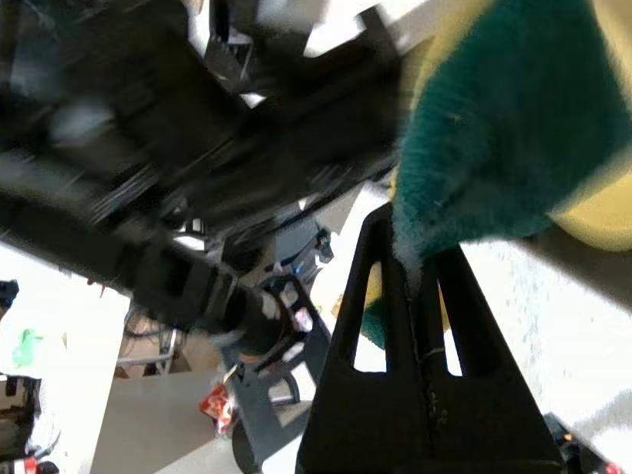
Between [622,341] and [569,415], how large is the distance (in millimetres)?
68

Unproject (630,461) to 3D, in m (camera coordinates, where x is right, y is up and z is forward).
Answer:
(0.211, -0.151, 0.312)

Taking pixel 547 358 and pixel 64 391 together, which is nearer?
pixel 547 358

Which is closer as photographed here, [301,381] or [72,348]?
[301,381]

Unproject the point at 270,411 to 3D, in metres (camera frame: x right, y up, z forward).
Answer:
(-0.055, -0.216, 0.614)

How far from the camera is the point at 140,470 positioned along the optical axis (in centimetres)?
166.4

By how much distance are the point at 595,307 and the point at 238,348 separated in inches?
16.17

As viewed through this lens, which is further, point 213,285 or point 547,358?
point 213,285

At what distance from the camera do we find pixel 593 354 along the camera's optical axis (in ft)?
1.100

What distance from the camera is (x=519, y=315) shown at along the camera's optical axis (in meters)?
0.379

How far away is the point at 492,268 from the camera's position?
40.3 centimetres

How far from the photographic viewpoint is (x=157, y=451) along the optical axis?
175.3 cm

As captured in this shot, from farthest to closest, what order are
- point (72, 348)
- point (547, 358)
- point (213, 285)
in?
1. point (72, 348)
2. point (213, 285)
3. point (547, 358)

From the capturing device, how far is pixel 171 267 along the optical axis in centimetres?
48.5

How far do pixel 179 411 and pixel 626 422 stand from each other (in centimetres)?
186.7

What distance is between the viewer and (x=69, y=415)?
1500 millimetres

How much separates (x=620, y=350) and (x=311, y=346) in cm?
37.3

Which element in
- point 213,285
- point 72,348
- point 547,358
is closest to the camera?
point 547,358

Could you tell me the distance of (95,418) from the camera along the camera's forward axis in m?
1.349

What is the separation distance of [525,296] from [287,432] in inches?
13.41

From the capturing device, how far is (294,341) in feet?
2.083

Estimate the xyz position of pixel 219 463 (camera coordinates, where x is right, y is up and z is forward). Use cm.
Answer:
(-34.1, -80.3, 176.6)

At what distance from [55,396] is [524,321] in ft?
5.446
